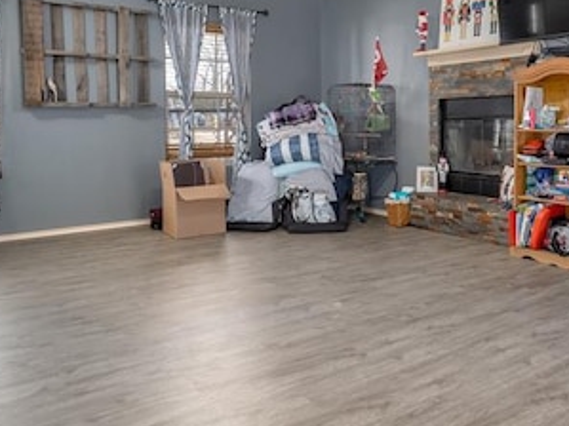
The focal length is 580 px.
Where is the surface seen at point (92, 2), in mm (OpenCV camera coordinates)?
(-1715, -1951, 5699)

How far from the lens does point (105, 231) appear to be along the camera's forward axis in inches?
233

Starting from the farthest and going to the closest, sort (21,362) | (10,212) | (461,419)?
(10,212) > (21,362) > (461,419)

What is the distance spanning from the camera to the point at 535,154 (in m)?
3.97

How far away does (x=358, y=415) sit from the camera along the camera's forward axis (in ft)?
6.62

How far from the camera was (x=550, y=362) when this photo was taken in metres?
2.29

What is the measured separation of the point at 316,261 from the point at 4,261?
7.51ft

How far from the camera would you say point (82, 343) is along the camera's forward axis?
9.56ft

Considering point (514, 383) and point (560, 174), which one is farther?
point (560, 174)

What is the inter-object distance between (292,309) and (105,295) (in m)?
1.16

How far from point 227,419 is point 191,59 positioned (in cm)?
468

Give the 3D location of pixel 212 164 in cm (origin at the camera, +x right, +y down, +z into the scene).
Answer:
(-65, -48, 586)

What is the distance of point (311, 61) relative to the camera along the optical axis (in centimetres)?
694

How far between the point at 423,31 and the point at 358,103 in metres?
1.18

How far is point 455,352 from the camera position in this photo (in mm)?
2467

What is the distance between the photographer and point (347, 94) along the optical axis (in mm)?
6320

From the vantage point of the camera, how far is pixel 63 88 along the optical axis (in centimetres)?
568

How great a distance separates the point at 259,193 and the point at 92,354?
3149 millimetres

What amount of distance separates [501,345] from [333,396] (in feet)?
2.80

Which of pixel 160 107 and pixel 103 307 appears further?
pixel 160 107

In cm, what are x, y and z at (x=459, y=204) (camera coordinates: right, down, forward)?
(154, -7, 492)

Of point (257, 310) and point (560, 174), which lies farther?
point (560, 174)

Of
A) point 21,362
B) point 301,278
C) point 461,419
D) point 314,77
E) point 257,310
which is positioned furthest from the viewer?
point 314,77
